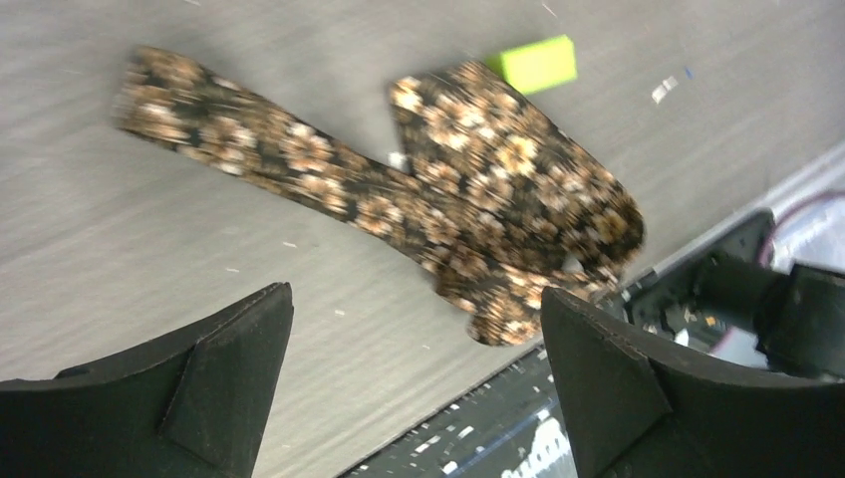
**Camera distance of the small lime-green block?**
roughly 25.9 cm

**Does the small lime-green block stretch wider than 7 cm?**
no

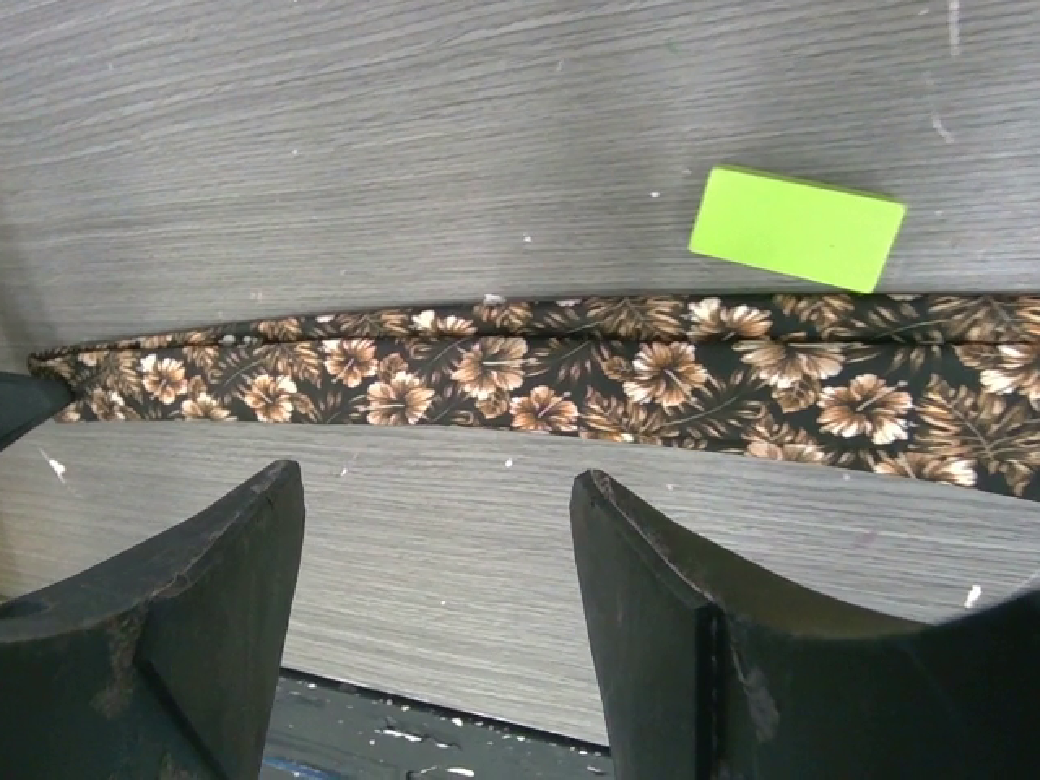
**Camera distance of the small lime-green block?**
roughly 19.1 cm

